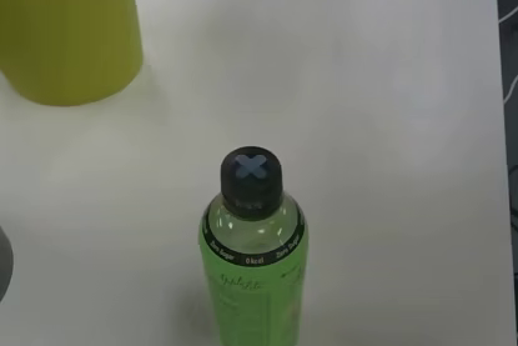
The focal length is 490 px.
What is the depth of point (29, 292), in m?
0.422
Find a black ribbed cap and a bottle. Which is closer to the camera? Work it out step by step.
Black ribbed cap: at (250, 182), depth ≈ 23.1 cm
Bottle: at (255, 249), depth ≈ 25.7 cm
Depths: 23.1 < 25.7
Answer: black ribbed cap
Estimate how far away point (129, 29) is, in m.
0.532
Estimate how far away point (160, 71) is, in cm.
58.4
